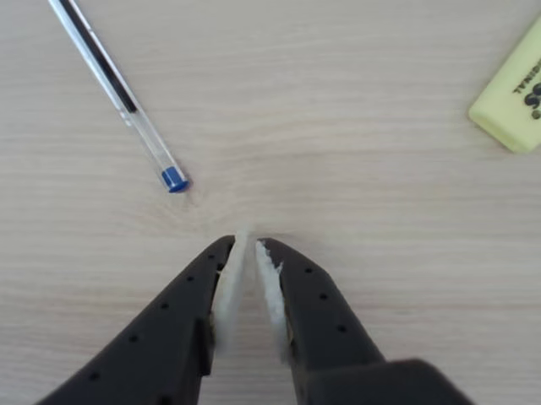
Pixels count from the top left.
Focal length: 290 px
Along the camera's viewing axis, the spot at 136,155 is 132mm out.
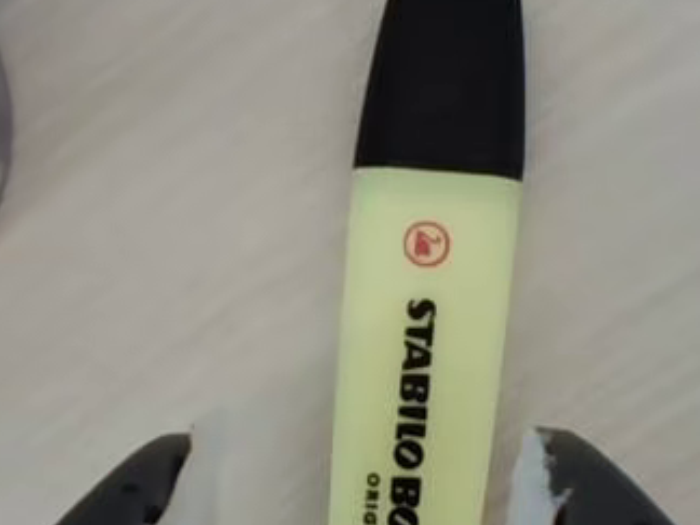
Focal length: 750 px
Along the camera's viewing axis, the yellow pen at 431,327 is 136mm out.
